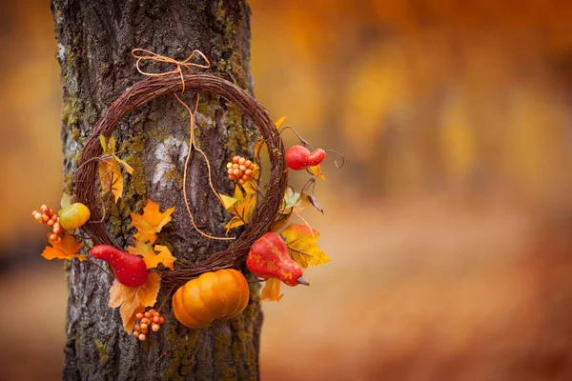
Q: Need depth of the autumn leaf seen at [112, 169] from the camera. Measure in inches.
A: 35.9 in
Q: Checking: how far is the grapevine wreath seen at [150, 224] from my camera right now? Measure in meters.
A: 0.938 m
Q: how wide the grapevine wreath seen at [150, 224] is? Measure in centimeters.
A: 33.6 cm
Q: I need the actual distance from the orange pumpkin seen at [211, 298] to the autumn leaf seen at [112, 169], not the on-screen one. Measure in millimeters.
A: 188 mm
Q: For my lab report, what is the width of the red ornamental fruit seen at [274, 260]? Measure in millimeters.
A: 49 mm
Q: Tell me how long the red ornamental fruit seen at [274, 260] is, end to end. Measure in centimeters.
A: 8.0 cm
